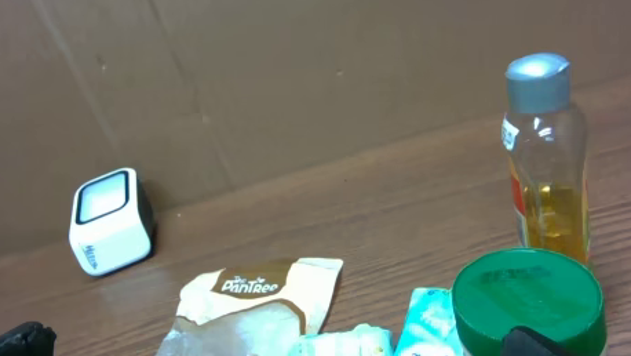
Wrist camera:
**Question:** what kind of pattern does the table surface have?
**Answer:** it has a wood grain pattern with dark streaks running along it.

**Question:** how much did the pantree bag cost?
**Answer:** can't tell from the photo

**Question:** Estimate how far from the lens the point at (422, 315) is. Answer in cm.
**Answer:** About 29.6cm

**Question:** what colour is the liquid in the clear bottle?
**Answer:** the liquid is a golden amber colour.

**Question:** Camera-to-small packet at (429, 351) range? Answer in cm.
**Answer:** About 27.1cm

